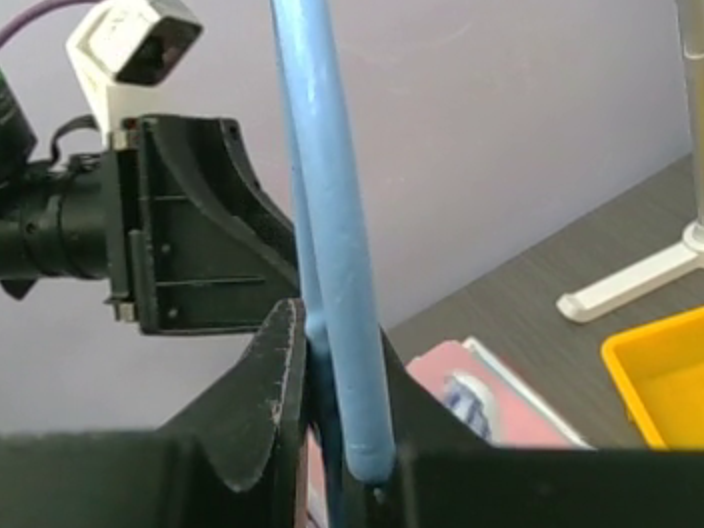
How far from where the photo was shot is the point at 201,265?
34.7cm

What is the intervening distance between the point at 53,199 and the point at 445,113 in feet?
1.923

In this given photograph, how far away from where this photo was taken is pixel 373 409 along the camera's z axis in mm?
84

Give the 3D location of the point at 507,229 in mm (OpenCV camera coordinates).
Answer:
(198, -45, 1004)

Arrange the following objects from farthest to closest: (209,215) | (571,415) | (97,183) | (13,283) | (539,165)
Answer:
1. (539,165)
2. (571,415)
3. (13,283)
4. (97,183)
5. (209,215)

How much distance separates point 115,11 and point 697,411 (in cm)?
63.5

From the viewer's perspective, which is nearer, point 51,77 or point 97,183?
point 97,183

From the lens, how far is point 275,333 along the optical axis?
13.0 cm

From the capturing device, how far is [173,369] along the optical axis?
899 mm

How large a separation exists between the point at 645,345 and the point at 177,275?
0.551 meters

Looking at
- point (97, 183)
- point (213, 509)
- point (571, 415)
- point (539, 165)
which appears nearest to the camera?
point (213, 509)

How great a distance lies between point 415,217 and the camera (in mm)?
937

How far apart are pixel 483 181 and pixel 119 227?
26.15 inches

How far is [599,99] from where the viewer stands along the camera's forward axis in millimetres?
968

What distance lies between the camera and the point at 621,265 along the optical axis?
924 mm

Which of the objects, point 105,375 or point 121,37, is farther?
point 105,375

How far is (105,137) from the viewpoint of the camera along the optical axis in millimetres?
351

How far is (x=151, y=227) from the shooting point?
0.344 m

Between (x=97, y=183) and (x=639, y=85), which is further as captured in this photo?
(x=639, y=85)

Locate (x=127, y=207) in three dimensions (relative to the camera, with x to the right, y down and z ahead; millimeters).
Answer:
(-102, -26, 352)

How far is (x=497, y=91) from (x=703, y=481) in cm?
90.8

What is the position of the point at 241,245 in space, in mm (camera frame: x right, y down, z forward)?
(-48, -8, 341)

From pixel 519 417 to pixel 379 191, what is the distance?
0.970 ft
